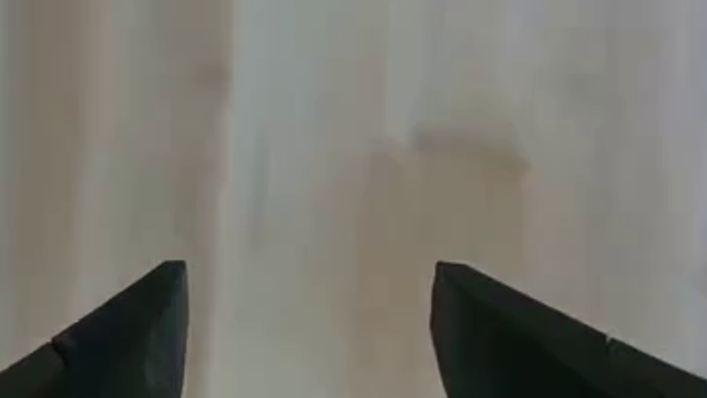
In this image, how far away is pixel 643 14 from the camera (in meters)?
0.189

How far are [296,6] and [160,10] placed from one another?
41 mm

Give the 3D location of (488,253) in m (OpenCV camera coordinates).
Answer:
(0.037, 0.015, 0.187)

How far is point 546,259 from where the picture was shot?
18.7 centimetres

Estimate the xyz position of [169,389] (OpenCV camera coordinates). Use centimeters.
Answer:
(-2.6, 2.7, 8.6)

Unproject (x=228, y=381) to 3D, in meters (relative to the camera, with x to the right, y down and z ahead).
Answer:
(-0.037, 0.054, 0.184)

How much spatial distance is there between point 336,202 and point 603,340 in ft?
0.356

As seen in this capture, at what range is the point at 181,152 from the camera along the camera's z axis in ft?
0.604

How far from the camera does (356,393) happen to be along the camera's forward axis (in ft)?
0.607

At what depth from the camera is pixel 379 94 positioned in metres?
0.183

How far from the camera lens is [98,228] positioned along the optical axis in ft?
0.601

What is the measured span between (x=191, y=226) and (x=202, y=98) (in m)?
0.038

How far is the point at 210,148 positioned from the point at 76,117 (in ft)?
0.141

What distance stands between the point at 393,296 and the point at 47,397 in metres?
0.134

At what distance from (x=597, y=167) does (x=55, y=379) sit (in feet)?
0.532

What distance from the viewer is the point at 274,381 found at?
184mm

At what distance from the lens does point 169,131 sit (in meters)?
0.184

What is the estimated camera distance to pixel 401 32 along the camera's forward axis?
0.183 m
